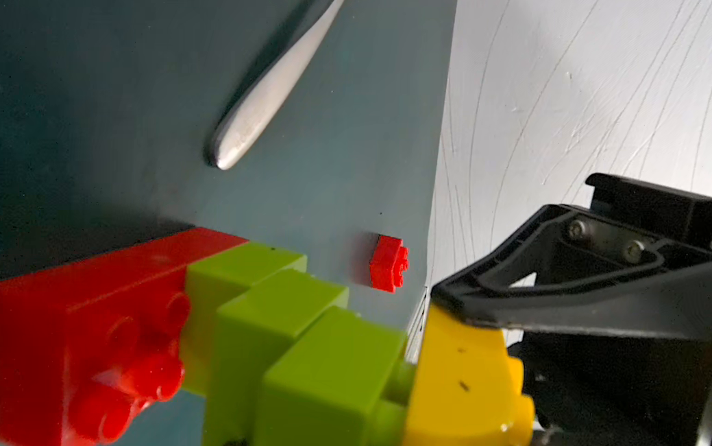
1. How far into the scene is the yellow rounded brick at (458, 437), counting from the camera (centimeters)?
7.5 centimeters.
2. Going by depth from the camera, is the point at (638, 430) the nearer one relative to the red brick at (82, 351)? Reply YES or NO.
NO.
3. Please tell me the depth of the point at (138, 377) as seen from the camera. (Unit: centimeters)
10.4 centimeters.
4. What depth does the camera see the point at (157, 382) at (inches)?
4.2 inches.
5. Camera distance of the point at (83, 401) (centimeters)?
9.5 centimeters.
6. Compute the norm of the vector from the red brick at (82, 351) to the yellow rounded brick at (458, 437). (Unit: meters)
0.072 meters.
